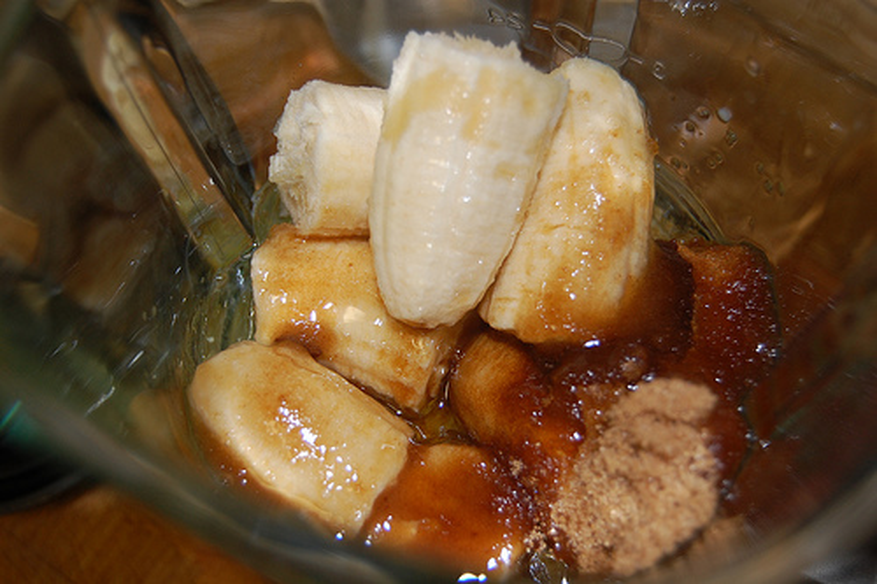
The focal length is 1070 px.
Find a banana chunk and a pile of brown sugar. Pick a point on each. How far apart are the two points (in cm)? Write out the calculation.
Banana chunk: at (456, 170), depth ~ 21.3 cm
Pile of brown sugar: at (641, 481), depth ~ 19.8 cm
Difference in the image plane ~ 6.8 cm
Depth difference = 21.3 - 19.8 = 1.5 cm
Straight-line distance = sqrt(difference in the image plane**2 + depth difference**2) = sqrt(6.8**2 + 1.5**2) = 7.0 cm
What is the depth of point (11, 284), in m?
0.217
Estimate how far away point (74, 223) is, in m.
0.237
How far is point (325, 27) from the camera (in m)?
0.281
